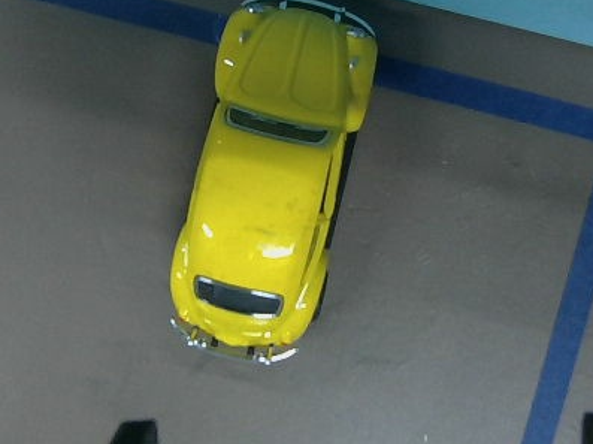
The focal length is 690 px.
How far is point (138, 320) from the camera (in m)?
0.232
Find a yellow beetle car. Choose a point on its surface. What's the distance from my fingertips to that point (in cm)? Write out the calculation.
Where the fingertips would meet: pixel (366, 436), depth ≈ 16.0 cm
Yellow beetle car: pixel (296, 62), depth ≈ 20.2 cm
Forward = object depth - fingertip depth = 20.2 - 16.0 = 4.2 cm
Right of the fingertips ≈ -1.8 cm
Down from the fingertips ≈ -9.3 cm
Total distance = √(forward² + right² + down²) = √(4.2² + (-1.8)² + (-9.3)²) = 10.4 cm
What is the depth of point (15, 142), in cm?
22.9
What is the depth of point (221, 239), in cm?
19.3
